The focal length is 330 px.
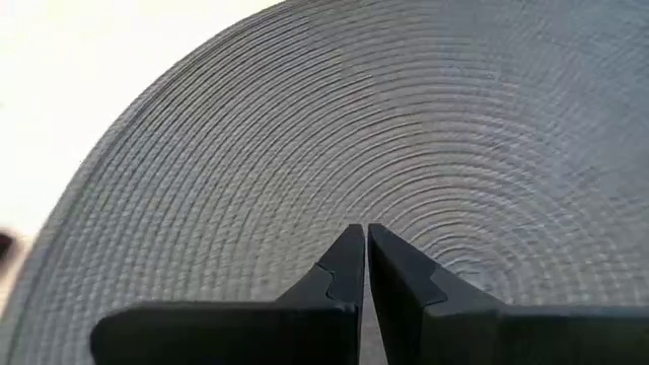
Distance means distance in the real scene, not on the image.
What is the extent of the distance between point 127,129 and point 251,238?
0.096 meters

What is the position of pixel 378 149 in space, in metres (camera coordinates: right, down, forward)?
(0.023, -0.017, 0.149)

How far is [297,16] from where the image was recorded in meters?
0.190

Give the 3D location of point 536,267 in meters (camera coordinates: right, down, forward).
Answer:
(0.078, 0.030, 0.121)

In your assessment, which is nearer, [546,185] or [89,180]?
[546,185]

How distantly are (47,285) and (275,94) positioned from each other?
0.134 meters

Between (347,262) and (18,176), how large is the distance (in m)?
0.187

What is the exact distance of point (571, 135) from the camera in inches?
5.62

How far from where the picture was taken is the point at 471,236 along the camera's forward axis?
12.7 cm

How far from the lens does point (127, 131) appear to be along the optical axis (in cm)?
17.1

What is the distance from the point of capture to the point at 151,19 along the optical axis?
8.02 inches

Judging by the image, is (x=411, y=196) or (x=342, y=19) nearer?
(x=411, y=196)

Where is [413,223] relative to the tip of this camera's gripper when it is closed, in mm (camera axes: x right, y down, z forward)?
(24, -5, 23)

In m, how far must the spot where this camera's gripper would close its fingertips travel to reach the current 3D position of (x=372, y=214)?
0.029

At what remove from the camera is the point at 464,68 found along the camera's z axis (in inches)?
6.42

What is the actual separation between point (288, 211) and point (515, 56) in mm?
136

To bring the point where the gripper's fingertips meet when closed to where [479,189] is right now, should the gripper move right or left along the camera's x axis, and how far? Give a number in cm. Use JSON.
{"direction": "right", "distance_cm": 5.2}

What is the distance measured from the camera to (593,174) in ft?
0.442

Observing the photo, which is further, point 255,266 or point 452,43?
point 452,43

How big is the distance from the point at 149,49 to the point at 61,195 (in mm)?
96

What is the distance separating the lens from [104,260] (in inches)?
5.56

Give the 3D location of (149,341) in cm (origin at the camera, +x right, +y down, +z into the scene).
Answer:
(-1.9, 1.6, 3.4)

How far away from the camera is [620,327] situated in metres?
0.035

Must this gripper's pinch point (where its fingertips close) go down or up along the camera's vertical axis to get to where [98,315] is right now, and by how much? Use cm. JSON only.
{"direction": "down", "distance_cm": 3.3}

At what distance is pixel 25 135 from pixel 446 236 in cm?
22.1
